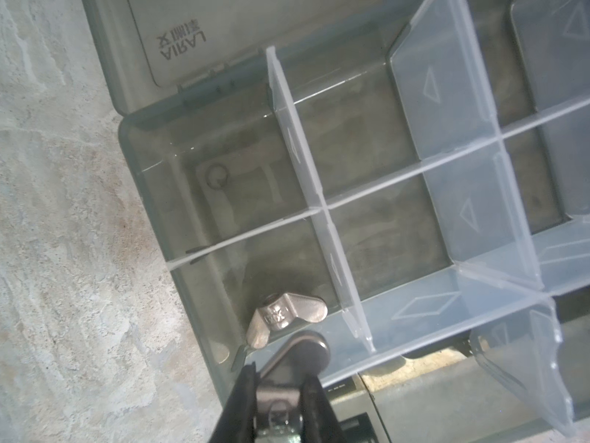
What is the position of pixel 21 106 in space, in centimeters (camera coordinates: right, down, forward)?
(-18.1, -7.2, 15.3)

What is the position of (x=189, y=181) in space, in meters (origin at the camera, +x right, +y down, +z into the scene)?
(-0.068, -0.024, 0.155)

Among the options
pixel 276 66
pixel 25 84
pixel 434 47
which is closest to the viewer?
pixel 276 66

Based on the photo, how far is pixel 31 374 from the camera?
0.156 metres

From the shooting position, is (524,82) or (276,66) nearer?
(276,66)

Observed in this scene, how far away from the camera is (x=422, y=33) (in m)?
0.128

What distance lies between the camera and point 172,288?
0.521 ft

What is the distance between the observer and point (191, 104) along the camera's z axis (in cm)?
11.5

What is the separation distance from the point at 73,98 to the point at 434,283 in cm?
25.1

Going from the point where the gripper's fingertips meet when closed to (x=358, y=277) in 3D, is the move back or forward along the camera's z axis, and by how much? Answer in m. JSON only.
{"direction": "forward", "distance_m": 0.071}

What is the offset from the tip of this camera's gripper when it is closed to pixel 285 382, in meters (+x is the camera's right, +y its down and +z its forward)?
(0.005, -0.002, -0.004)

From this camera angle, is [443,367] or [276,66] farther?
[443,367]

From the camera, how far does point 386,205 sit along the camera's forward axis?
162mm

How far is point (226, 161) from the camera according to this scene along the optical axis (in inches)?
6.12

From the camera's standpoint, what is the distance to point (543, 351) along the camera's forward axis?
114 mm

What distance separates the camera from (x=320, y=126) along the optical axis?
0.158 m

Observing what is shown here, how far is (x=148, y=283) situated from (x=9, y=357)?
117mm

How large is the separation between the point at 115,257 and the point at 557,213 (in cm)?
28.3

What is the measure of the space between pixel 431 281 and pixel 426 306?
0.031 meters

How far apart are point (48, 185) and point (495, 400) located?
32.9 cm

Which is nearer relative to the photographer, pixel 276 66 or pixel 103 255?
pixel 276 66

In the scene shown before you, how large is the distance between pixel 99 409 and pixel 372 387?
0.632 ft

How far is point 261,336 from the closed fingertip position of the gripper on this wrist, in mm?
57

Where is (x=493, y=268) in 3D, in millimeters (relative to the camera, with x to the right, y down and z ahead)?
(97, 22, 129)

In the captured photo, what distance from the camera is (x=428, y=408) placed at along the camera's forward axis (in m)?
0.168

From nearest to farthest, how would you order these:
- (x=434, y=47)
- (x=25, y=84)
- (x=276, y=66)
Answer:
(x=276, y=66) → (x=434, y=47) → (x=25, y=84)

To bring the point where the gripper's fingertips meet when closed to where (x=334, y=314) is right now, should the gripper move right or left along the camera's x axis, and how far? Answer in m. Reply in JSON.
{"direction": "right", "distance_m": 0.032}
